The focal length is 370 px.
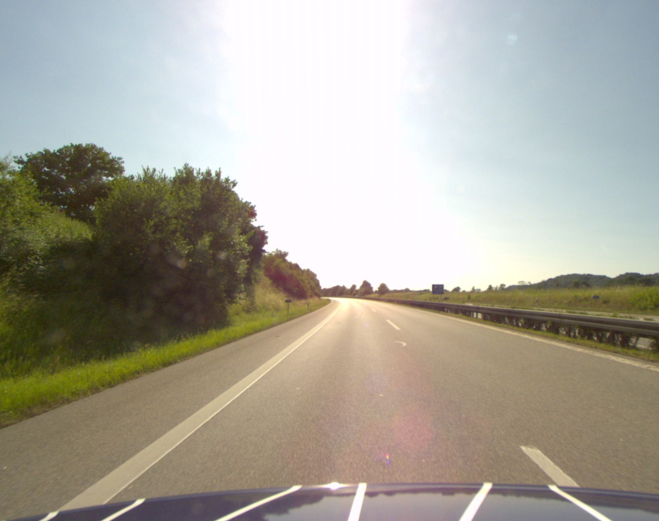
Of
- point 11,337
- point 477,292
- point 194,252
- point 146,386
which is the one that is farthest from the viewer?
point 477,292

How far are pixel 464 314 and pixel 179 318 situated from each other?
16.5 metres

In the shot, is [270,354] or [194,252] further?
[194,252]

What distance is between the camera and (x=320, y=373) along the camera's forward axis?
25.5 ft

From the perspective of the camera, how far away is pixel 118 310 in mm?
15689

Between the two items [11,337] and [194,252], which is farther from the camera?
[194,252]

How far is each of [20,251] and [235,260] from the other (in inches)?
458

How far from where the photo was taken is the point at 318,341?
43.6 feet

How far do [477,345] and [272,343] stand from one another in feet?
22.6

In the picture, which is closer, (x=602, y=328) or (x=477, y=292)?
(x=602, y=328)

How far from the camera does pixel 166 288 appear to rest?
51.7ft

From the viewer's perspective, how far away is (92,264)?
14939 millimetres

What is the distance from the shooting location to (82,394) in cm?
672

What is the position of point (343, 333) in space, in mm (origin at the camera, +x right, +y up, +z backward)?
(675, -3116, -15441)

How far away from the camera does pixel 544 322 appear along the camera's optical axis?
38.3 ft

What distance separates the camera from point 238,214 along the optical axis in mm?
23264

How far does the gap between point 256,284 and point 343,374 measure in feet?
114

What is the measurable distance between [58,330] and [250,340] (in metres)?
5.80

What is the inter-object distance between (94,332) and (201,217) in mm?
9786

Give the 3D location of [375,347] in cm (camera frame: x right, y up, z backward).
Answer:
(146, -269, -1115)

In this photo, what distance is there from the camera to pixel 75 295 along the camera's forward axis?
1405 centimetres

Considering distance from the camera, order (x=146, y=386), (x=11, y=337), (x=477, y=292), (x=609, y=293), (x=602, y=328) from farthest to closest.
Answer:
(x=477, y=292) > (x=609, y=293) > (x=11, y=337) > (x=602, y=328) > (x=146, y=386)

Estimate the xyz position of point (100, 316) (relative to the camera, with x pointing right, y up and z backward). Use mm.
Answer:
(-8134, -2084, -13992)
